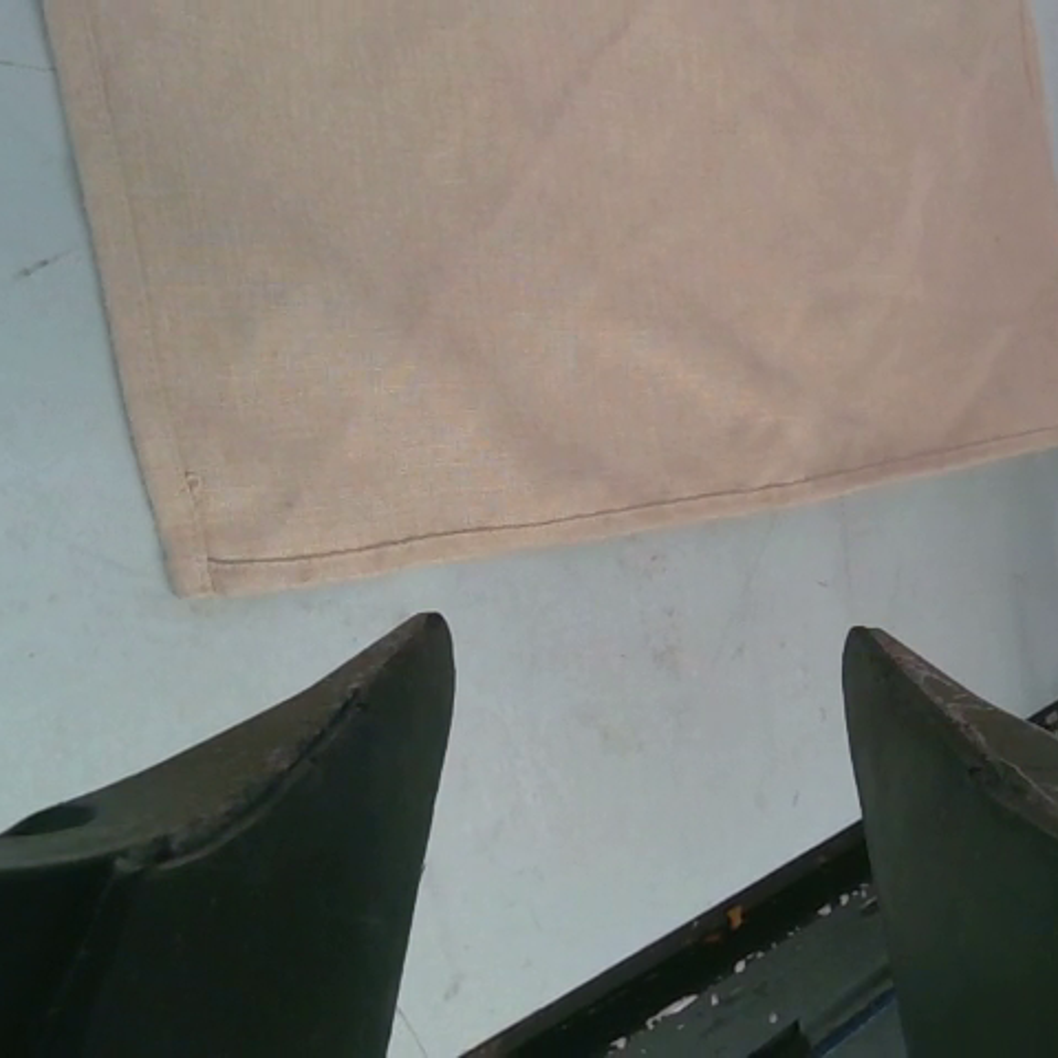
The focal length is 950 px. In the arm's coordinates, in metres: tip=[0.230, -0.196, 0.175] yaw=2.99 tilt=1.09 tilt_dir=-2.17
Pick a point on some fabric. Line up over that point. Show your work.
Fabric: pixel (580, 270)
Where the gripper would land: (287, 615)
Error right in the image ≈ 0.102 m
Error up in the image ≈ 0.123 m
Image right, in the arm's axes = (cos(yaw), sin(yaw)) = (cos(2.99), sin(2.99)) = (-0.989, 0.151)
Image up, in the arm's axes = (-sin(yaw), cos(yaw)) = (-0.151, -0.989)
Move = error right * image right + error up * image up = 0.102 * (-0.989, 0.151) + 0.123 * (-0.151, -0.989) = (-0.119, -0.106) m
New position = tip + move = (0.230, -0.196) + (-0.119, -0.106) = (0.111, -0.302) m
Length of the move = sqrt((-0.119)^2 + (-0.106)^2) = 0.159 m
Already lined up (within 0.02 m)? 0.159 >= 0.02, so no
